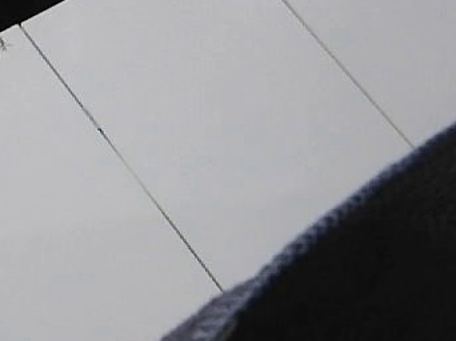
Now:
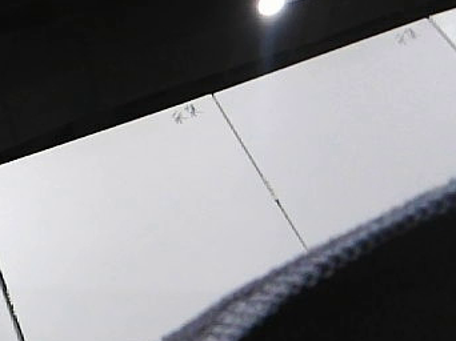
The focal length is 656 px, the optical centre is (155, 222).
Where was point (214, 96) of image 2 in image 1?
[21, 26]
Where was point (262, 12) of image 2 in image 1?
out of view
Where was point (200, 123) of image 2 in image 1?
[12, 58]
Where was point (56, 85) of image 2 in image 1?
out of view
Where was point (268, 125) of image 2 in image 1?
[81, 53]
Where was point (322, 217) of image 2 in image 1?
[142, 140]
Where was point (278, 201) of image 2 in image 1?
[100, 130]
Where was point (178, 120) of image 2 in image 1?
out of view
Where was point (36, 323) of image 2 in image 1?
out of view
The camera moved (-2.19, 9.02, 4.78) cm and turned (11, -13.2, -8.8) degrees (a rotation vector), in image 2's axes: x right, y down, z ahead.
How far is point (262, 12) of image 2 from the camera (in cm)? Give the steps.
In image 1: out of view, so can't triangulate
Estimated depth ≈ 264.6 cm
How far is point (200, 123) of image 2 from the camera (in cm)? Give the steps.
In image 1: (12, 58)
Lens distortion: small
With the camera's turn undone = (12, 58) rotated by (-11, 13.2, 8.8) degrees = (183, 182)
Parallax in y = 182 − 123 = 59 px
Pixels from centre = 182 − 222 = -40 px
Depth = (focal length × move down − pixels from centre × move ahead) ÷ parallax = (656 × 9.02 − (-40) × 4.78) ÷ 59 = (5917.12 − (-191.2)) ÷ 59 = 6108.32 ÷ 59 = 103.5 cm
